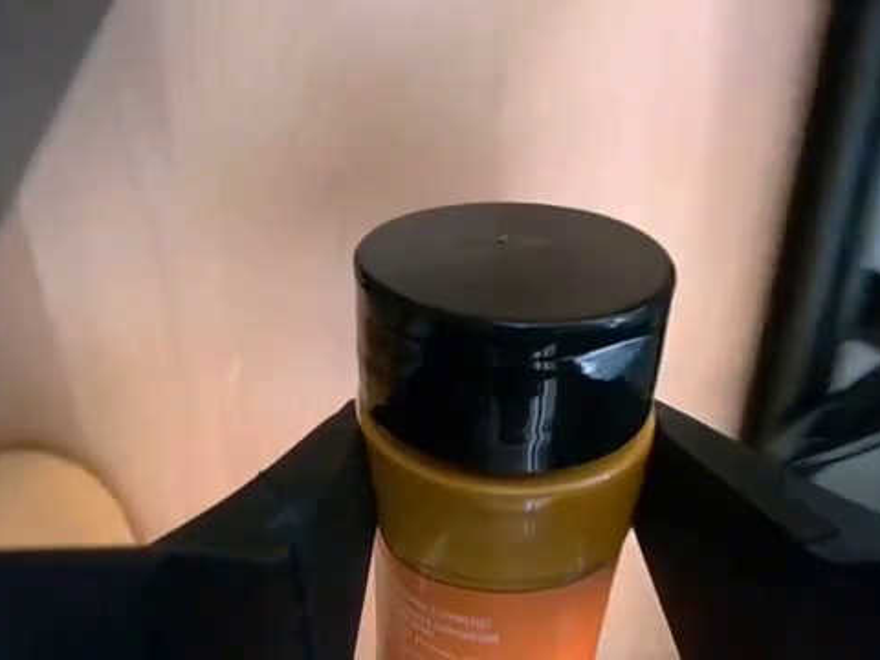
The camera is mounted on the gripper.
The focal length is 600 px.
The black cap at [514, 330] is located 44 mm from the end effector's fingertips.
